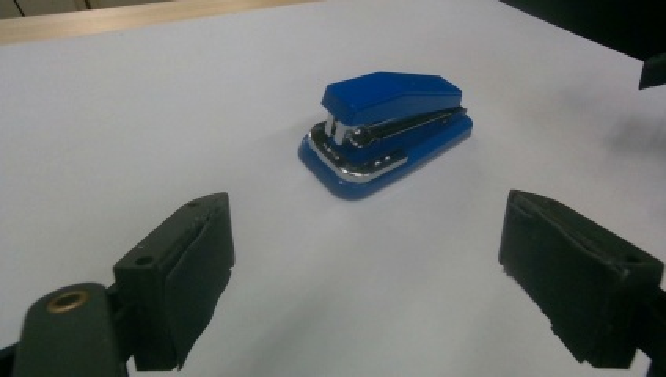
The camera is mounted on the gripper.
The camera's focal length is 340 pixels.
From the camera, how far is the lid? I can't see the lid here.
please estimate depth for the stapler About 21.0 centimeters.
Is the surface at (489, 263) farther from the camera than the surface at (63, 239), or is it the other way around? The surface at (489, 263).
